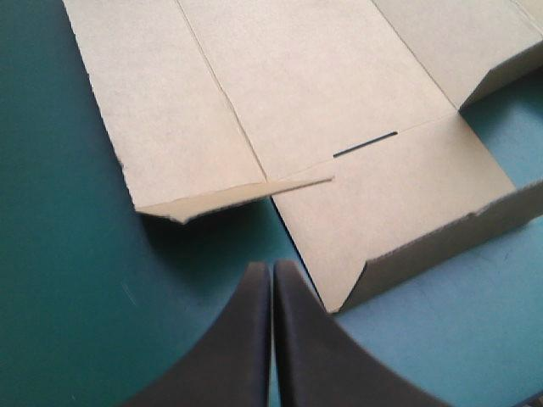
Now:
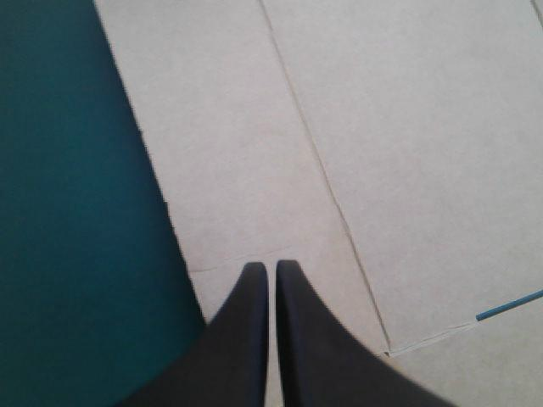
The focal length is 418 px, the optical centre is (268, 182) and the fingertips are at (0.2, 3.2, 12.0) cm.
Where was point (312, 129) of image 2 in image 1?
[205, 48]
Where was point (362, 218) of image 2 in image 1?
[243, 99]
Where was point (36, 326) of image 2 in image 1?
out of view
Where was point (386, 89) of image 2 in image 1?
[257, 25]
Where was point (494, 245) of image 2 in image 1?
[342, 111]
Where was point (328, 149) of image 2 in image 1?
[217, 59]
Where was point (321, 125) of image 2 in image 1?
[211, 46]
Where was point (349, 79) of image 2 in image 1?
[231, 20]
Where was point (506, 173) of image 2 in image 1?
[346, 68]
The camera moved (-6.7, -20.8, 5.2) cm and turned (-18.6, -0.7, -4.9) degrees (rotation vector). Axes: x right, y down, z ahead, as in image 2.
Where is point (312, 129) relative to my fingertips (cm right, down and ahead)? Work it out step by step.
Same point in image 1: (205, 48)
Lens distortion: small
Corrected for the turn = (205, 48) rotated by (18.6, 0.7, 4.9) degrees = (219, -131)
Shift in y = -131 - 129 = -260 px
Pixels from centre = -131 - 182 = -313 px
Depth = (focal length * move down - pixels from centre * move ahead) / shift = (418 * (-20.8) - (-313) * 5.2) / (-260) = (-8694.4 - (-1627.6)) / (-260) = -7066.8 / (-260) = 27.2 cm
Right of the camera = (x - centre x) * depth / focal length = (312 - 268) * 27.2 / 418 = 2.9 cm
Down from the camera = (y - centre y) * depth / focal length = (129 - 182) * 27.2 / 418 = -3.4 cm
Offset = (right, down, depth) - fingertips = (2.9, -3.4, 27.2) - (0.2, 3.2, 12.0) = (2.7, -6.6, 15.2) cm
Between the fingers? no
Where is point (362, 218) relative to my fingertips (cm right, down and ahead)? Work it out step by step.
Same point in image 1: (243, 99)
Lens distortion: small
Corrected for the turn = (243, 99) rotated by (18.6, 0.7, 4.9) degrees = (260, -59)
Shift in y = -59 - 218 = -277 px
Pixels from centre = -59 - 182 = -241 px
Depth = (focal length * move down - pixels from centre * move ahead) / shift = (418 * (-20.8) - (-241) * 5.2) / (-277) = (-8694.4 - (-1253.2)) / (-277) = -7441.2 / (-277) = 26.9 cm
Right of the camera = (x - centre x) * depth / focal length = (362 - 268) * 26.9 / 418 = 6.0 cm
Down from the camera = (y - centre y) * depth / focal length = (218 - 182) * 26.9 / 418 = 2.3 cm
Offset = (right, down, depth) - fingertips = (6.0, 2.3, 26.9) - (0.2, 3.2, 12.0) = (5.8, -0.9, 14.9) cm
Between the fingers? no
